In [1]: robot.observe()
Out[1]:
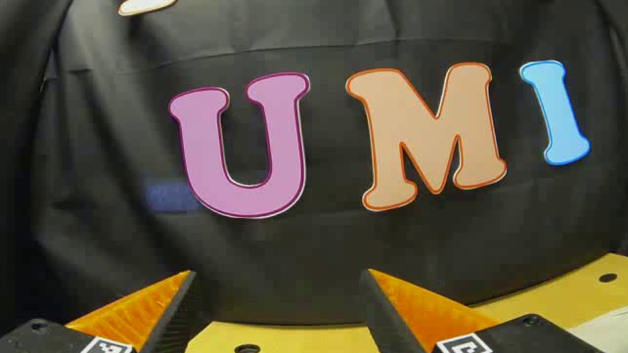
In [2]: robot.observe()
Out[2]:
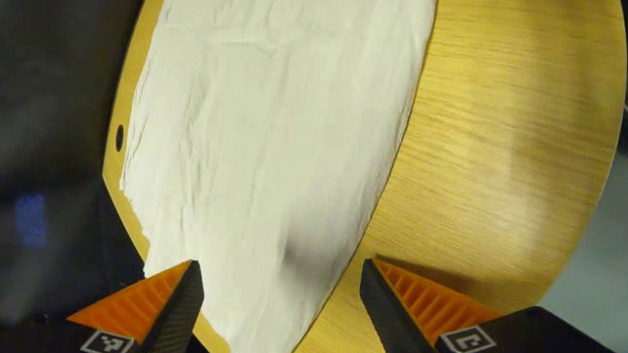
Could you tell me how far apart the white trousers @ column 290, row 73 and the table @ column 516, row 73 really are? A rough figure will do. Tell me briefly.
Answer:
About 13 centimetres, straight-line.
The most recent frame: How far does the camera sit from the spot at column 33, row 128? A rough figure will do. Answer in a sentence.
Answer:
It's 46 centimetres away.
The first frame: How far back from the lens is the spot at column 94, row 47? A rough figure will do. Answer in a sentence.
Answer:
Its depth is about 60 centimetres.
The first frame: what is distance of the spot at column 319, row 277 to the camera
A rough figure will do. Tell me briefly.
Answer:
66 centimetres, roughly.
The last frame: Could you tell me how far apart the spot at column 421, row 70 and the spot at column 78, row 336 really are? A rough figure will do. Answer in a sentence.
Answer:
It's about 18 centimetres.
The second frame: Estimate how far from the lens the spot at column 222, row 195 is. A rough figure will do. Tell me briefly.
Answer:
24 centimetres.
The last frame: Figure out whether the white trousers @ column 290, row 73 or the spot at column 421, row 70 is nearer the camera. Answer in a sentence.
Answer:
The spot at column 421, row 70 is nearer.
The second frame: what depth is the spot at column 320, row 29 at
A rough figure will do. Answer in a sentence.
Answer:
It's about 17 centimetres away.
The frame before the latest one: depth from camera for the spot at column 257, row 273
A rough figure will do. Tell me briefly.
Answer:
About 66 centimetres from the camera.
